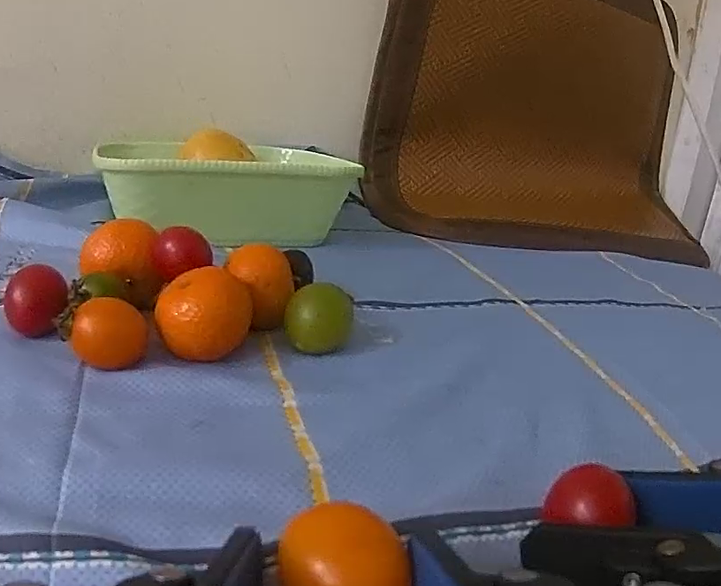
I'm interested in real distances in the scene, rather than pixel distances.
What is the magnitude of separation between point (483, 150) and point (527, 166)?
53mm

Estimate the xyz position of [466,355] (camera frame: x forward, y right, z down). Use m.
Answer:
(0.291, 0.047, 0.028)

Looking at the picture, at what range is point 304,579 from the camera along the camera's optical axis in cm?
13.2

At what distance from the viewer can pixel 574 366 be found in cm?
30.3

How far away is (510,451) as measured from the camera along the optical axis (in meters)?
0.22

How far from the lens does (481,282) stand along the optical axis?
1.313 ft

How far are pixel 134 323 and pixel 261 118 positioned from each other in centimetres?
36.0

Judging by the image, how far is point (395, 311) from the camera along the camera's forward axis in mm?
330

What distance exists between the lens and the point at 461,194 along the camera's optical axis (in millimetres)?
605

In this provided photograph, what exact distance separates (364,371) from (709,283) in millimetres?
401

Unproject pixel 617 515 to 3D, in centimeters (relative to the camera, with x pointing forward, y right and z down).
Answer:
(16.9, 7.3, 6.1)

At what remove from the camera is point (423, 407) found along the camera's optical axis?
241 millimetres

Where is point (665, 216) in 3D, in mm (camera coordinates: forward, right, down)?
(686, 342, -95)

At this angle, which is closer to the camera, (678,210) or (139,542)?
(139,542)

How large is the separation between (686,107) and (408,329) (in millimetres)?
597

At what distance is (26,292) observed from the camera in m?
0.24

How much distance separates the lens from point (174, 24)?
498mm

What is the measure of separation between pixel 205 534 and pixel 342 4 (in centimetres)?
49.4

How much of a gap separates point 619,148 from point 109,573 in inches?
27.12

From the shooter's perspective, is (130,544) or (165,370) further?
(165,370)

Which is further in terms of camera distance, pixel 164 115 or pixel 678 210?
pixel 678 210

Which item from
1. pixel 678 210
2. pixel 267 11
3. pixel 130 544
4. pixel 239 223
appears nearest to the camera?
pixel 130 544

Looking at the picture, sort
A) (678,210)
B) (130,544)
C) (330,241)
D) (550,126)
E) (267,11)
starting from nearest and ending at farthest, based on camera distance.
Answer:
1. (130,544)
2. (330,241)
3. (267,11)
4. (550,126)
5. (678,210)
